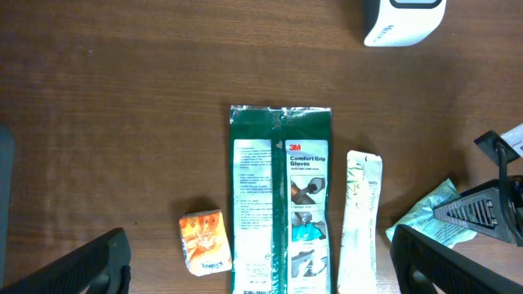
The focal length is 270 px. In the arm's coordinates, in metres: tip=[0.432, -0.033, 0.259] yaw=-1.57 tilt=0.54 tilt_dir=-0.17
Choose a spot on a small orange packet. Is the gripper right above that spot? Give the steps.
Small orange packet: at (206, 247)
Where the gripper would land: (241, 188)
Offset right in the picture: about -0.042 m
Offset up in the picture: about -0.073 m
Picture right, in the arm's axes = (cos(yaw), sin(yaw)) = (cos(-1.57), sin(-1.57)) = (0.001, -1.000)
Picture up, in the arm's axes = (-sin(yaw), cos(yaw)) = (1.000, 0.001)
Move = offset right * picture right + offset up * picture up = -0.042 * (0.001, -1.000) + (-0.073) * (1.000, 0.001) = (-0.073, 0.042) m
New position = tip + move = (0.432, -0.033) + (-0.073, 0.042) = (0.359, 0.009) m
Length of the move = sqrt((-0.073)^2 + 0.042^2) = 0.084 m
Lined up (within 0.02 m)? 0.084 >= 0.02, so no
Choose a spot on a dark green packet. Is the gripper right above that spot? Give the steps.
Dark green packet: at (280, 135)
Where the gripper would land: (241, 188)
Offset right in the picture: about 0.052 m
Offset up in the picture: about 0.071 m
Picture right, in the arm's axes = (cos(yaw), sin(yaw)) = (cos(-1.57), sin(-1.57)) = (0.001, -1.000)
Picture up, in the arm's axes = (-sin(yaw), cos(yaw)) = (1.000, 0.001)
Move = offset right * picture right + offset up * picture up = 0.052 * (0.001, -1.000) + 0.071 * (1.000, 0.001) = (0.071, -0.052) m
New position = tip + move = (0.432, -0.033) + (0.071, -0.052) = (0.503, -0.085) m
Length of the move = sqrt(0.071^2 + (-0.052)^2) = 0.088 m
Lined up (within 0.02 m)? 0.088 >= 0.02, so no
